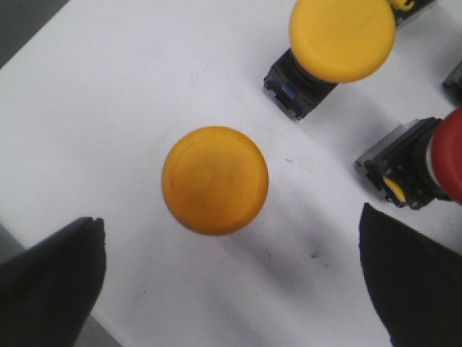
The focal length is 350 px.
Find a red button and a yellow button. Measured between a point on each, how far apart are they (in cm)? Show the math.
Red button: at (446, 147), depth ≈ 12.5 cm
Yellow button: at (215, 171), depth ≈ 12.3 cm
Gap across the image ≈ 8.2 cm
Depth gap = 12.5 - 12.3 = 0.2 cm
Distance = sqrt(gap across the image^2 + depth gap^2) = sqrt(8.2^2 + 0.2^2) = 8.2 cm
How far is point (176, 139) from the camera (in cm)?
19.9
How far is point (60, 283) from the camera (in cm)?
7.5
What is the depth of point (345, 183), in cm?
19.8
